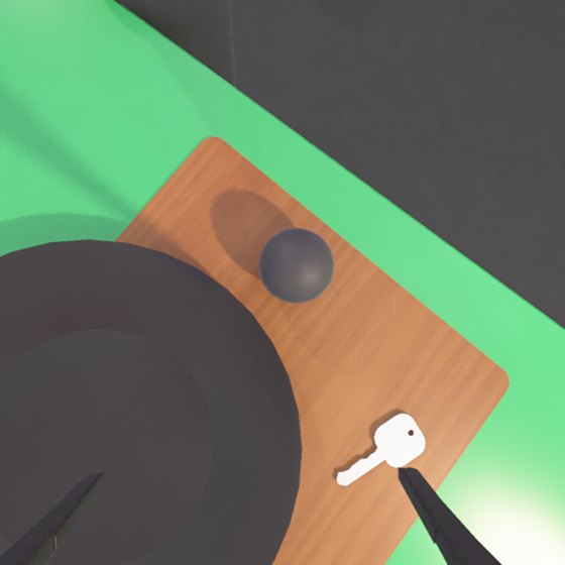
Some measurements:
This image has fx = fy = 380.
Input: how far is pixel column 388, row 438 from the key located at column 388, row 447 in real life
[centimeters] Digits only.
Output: 0.5
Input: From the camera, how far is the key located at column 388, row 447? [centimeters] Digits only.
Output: 21.7
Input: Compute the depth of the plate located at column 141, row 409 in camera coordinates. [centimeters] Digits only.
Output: 20.6
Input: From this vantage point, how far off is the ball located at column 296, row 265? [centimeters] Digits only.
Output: 18.1
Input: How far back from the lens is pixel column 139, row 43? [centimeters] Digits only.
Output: 22.3
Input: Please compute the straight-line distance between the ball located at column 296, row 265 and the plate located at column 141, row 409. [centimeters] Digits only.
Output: 11.5
